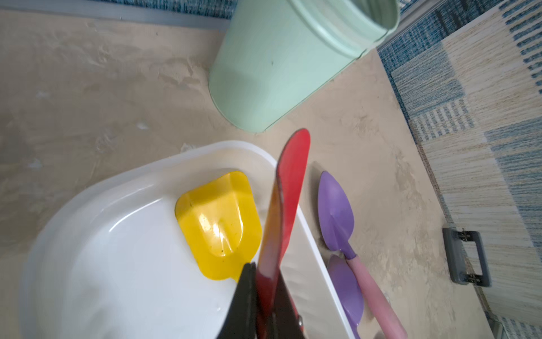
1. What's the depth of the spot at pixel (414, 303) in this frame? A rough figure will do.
32 cm
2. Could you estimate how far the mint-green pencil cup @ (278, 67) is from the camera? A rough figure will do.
15 cm
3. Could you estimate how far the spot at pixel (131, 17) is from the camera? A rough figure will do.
21 cm
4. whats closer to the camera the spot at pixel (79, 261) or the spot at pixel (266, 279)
the spot at pixel (266, 279)
